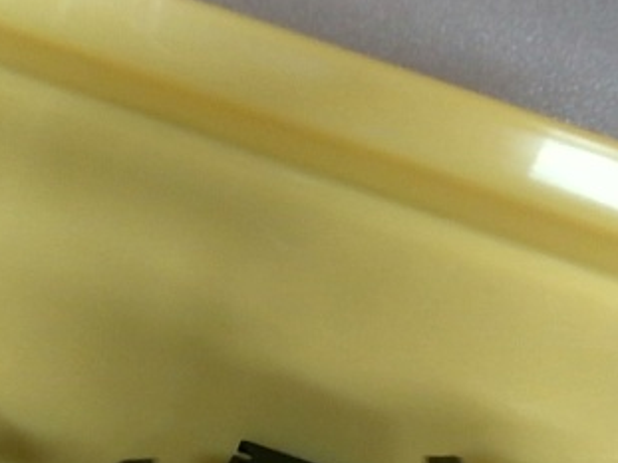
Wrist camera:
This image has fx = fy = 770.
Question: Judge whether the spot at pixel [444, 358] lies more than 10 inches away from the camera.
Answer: Nope.

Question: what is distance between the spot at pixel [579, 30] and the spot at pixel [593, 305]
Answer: About 55 millimeters.

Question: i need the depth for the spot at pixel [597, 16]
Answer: About 146 millimeters.

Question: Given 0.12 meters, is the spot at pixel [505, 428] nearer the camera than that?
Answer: Nope.

